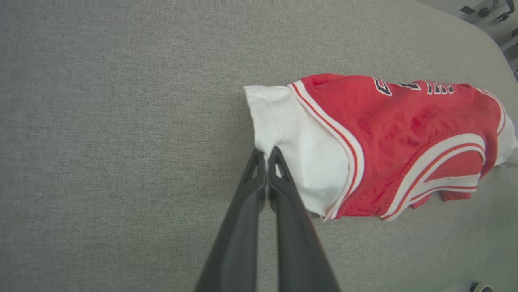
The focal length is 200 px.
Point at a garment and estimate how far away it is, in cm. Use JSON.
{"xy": [383, 142], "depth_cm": 17.6}
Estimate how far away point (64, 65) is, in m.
0.158
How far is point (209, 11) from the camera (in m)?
0.207
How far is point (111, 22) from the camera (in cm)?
17.7
